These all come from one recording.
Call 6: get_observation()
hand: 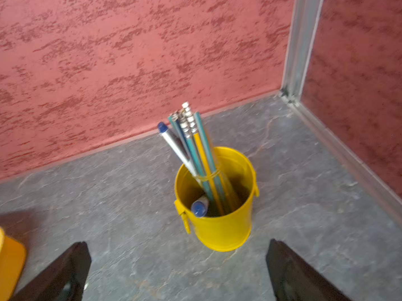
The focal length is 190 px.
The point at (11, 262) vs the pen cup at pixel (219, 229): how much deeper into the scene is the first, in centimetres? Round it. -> 6 centimetres.
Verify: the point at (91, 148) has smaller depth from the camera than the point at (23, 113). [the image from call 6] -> No.
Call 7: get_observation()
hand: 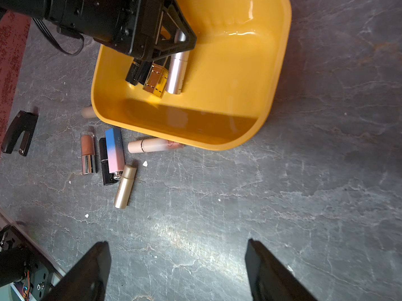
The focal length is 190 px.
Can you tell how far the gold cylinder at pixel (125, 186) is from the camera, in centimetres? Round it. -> 28 centimetres.
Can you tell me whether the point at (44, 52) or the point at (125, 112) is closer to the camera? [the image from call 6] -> The point at (44, 52).
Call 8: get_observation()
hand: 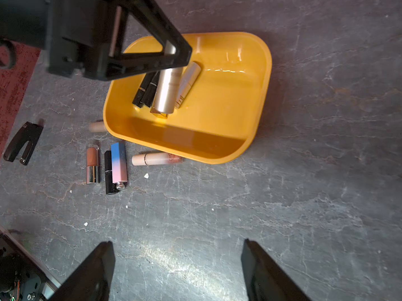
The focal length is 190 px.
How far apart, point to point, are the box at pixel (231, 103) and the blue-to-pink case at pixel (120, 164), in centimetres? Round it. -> 21 centimetres.
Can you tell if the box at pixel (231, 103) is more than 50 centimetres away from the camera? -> No.
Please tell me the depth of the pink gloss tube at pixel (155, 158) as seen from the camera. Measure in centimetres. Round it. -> 31 centimetres.
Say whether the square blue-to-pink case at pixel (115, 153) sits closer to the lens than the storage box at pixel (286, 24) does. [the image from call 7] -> No.
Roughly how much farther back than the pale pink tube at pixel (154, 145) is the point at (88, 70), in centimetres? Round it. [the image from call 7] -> 9 centimetres.
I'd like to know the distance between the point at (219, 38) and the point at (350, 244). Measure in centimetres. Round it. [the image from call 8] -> 28 centimetres.
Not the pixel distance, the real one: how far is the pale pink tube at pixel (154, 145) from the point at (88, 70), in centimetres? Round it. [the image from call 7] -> 24 centimetres.
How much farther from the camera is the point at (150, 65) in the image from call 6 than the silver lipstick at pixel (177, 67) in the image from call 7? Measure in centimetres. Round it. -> 13 centimetres.
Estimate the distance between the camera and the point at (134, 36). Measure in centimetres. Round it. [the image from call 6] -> 35 centimetres.
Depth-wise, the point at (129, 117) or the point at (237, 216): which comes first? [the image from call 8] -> The point at (237, 216).
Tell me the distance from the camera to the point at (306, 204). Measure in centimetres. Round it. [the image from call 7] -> 22 centimetres.
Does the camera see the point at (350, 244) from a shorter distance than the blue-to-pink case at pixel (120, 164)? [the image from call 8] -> Yes.
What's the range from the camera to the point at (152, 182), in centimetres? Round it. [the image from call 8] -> 32 centimetres.
